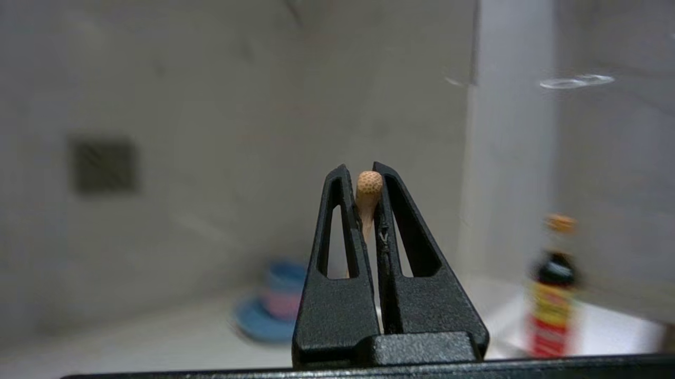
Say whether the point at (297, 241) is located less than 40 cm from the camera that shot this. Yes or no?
no
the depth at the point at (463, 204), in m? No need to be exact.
The depth is 0.51 m.
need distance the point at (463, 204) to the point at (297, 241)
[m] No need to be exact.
Looks like 0.42 m.
